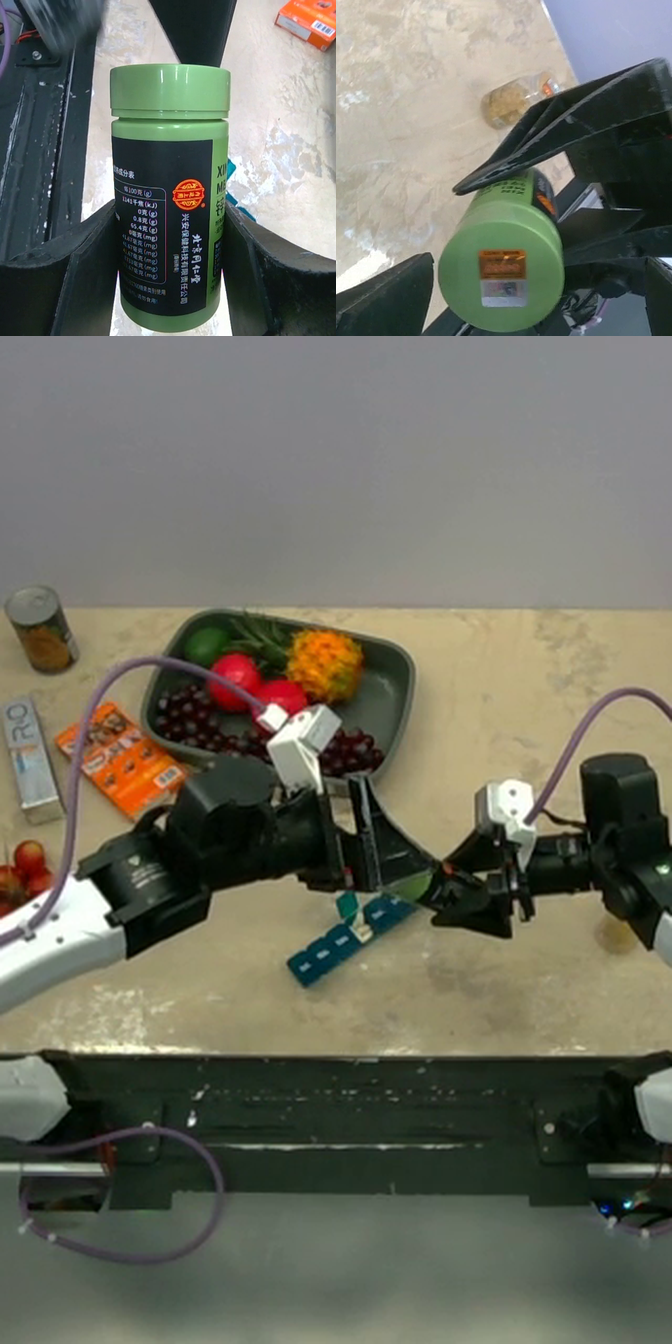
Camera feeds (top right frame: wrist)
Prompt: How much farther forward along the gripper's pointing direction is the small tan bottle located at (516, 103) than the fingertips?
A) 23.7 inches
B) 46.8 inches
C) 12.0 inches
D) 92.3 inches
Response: C

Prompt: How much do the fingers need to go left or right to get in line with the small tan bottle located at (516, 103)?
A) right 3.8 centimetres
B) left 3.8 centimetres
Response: B

